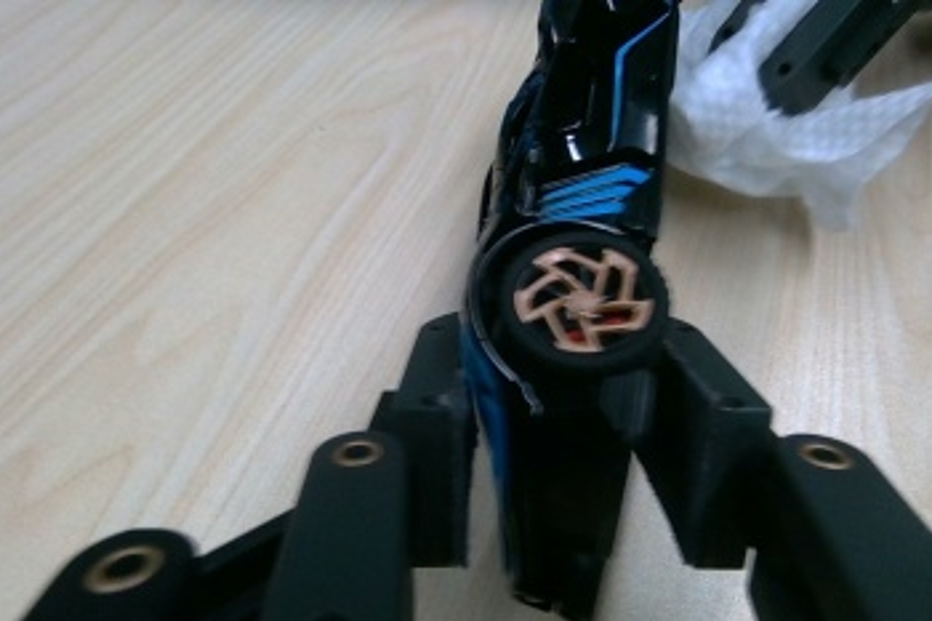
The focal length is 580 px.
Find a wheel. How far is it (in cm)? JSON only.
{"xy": [584, 291], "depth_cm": 8.0}
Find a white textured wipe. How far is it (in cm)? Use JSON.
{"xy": [810, 155], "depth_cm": 12.8}
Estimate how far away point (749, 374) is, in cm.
13.8
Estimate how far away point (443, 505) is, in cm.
7.4
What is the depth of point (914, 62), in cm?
20.5
